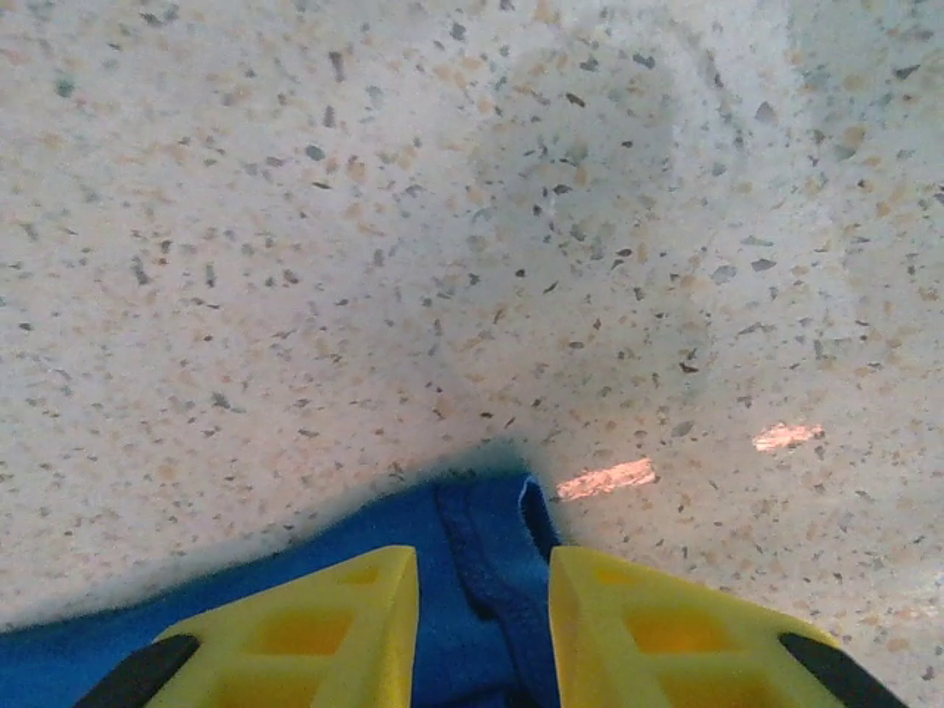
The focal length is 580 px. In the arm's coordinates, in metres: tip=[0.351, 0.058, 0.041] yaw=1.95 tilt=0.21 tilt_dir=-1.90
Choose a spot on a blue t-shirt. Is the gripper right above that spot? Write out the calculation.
Blue t-shirt: pixel (472, 592)
Where the gripper would land: (500, 494)
Error right in the image ≈ -0.006 m
Error up in the image ≈ -0.023 m
Image right, in the arm's axes = (cos(yaw), sin(yaw)) = (cos(1.95), sin(1.95)) = (-0.370, 0.929)
Image up, in the arm's axes = (-sin(yaw), cos(yaw)) = (-0.929, -0.370)
Move = error right × image right + error up × image up = -0.006 × (-0.370, 0.929) + (-0.023) × (-0.929, -0.370) = (0.024, 0.003) m
Goal = tip + move = (0.351, 0.058) + (0.024, 0.003) = (0.375, 0.061) m
Distance to move = √(0.024² + 0.003²) = 0.024 m
Lined up (within 0.02 m)? 0.024 ≥ 0.02, so no
